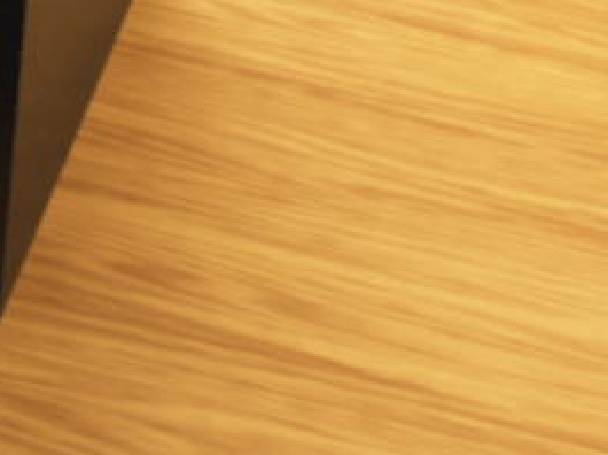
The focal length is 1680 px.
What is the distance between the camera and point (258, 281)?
41.2 cm

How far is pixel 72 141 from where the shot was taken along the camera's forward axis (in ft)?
1.46

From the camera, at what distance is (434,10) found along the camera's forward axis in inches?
21.75

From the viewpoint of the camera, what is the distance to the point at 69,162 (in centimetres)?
44.1
